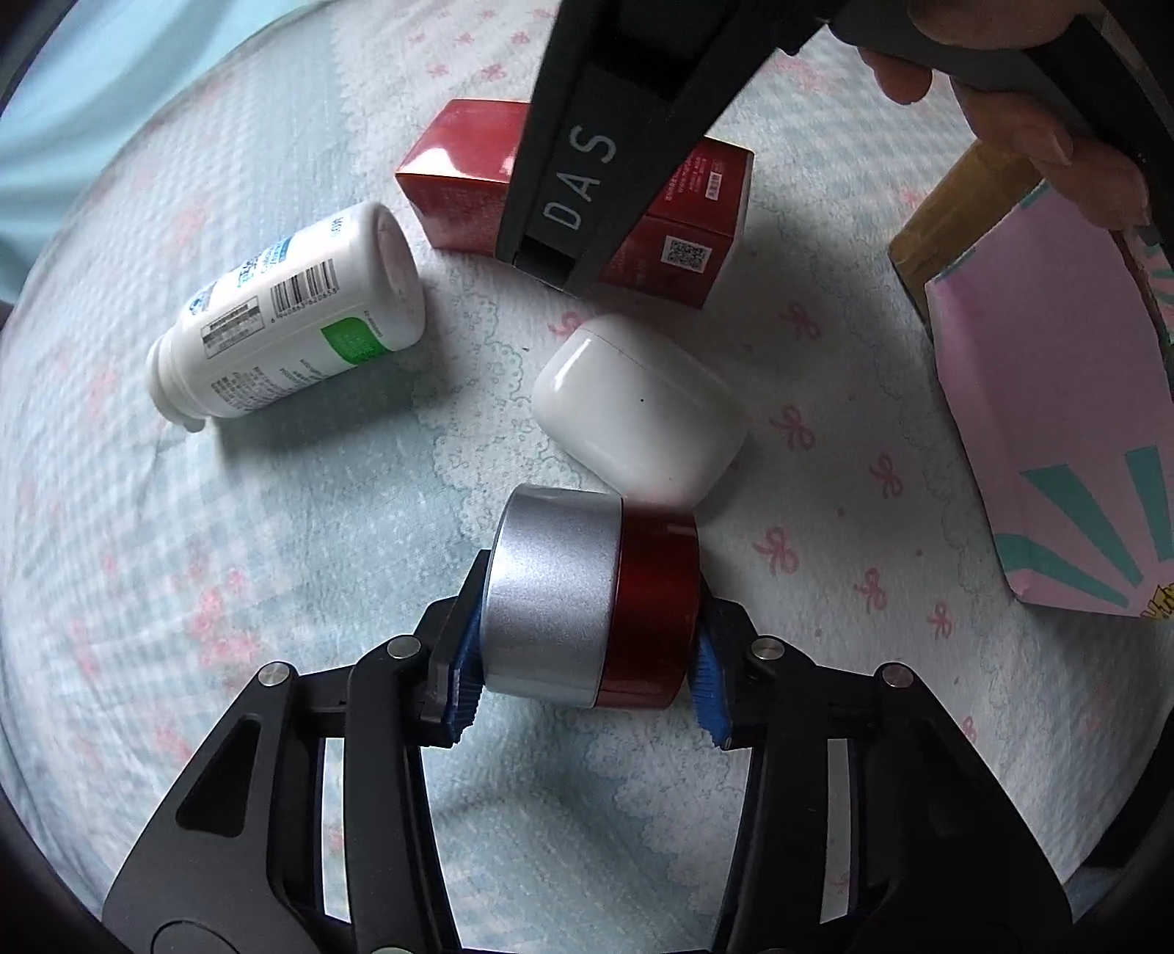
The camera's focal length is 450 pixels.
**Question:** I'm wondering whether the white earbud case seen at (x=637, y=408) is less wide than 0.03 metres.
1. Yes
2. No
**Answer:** 2

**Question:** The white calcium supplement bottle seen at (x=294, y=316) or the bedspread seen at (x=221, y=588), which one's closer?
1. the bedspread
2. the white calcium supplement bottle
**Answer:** 2

